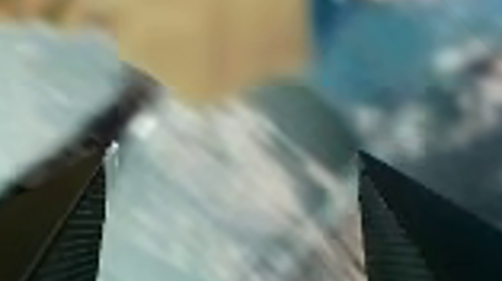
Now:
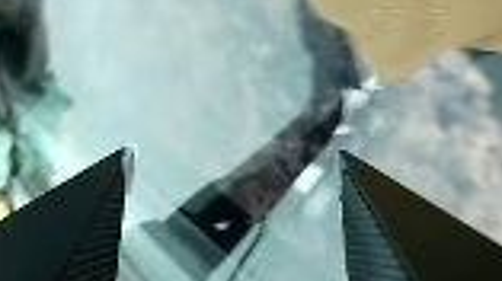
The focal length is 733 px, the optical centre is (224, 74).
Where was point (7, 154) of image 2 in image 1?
out of view
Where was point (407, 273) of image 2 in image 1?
on the gripper
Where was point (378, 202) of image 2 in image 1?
on the gripper
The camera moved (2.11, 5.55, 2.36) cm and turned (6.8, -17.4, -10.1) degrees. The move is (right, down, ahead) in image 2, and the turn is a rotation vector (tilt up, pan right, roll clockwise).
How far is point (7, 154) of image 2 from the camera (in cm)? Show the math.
In image 1: out of view, so can't triangulate
Depth by eye ≈ 88.2 cm
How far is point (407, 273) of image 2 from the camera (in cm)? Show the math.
In image 1: it moves with the camera, so can't triangulate
Depth by eye ≈ 12.1 cm
